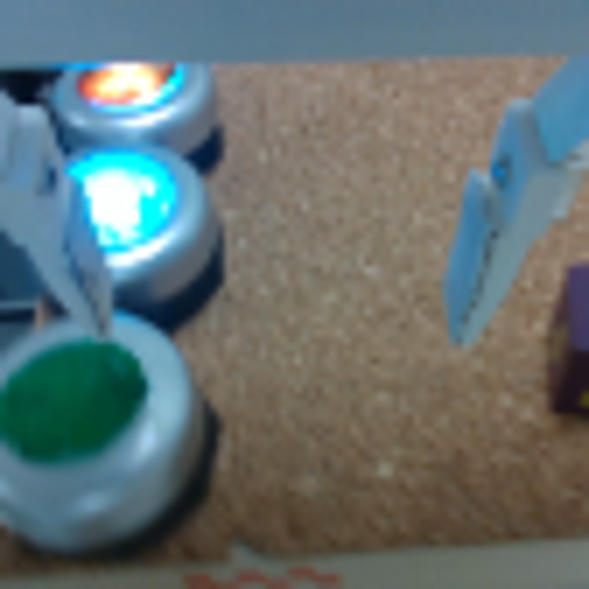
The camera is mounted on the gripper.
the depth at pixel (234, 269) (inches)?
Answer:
Pixel (234, 269) lies at roughly 12 in from the camera.
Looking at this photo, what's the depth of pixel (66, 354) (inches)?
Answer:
Pixel (66, 354) is at a depth of 9 in.
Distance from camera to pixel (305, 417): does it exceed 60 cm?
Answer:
no
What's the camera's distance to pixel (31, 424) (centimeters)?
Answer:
Pixel (31, 424) is at a depth of 21 cm.
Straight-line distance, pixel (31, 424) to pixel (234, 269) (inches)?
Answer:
The distance of pixel (31, 424) from pixel (234, 269) is about 4 in.
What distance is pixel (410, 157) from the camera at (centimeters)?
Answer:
Pixel (410, 157) sits 33 cm from the camera.
